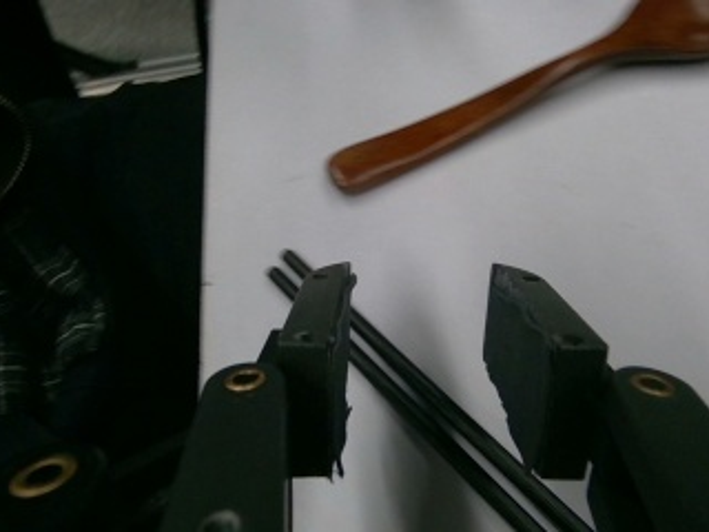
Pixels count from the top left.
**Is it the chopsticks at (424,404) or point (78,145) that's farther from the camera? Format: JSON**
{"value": "point (78,145)"}

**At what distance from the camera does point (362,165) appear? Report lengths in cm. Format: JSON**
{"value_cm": 15.4}

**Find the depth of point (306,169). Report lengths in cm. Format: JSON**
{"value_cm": 16.7}

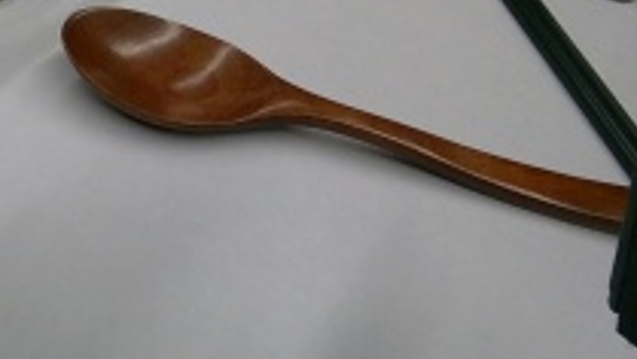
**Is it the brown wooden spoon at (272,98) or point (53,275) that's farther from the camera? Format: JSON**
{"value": "brown wooden spoon at (272,98)"}

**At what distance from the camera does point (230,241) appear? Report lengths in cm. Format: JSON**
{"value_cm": 17.7}

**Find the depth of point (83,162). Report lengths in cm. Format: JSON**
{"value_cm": 18.3}

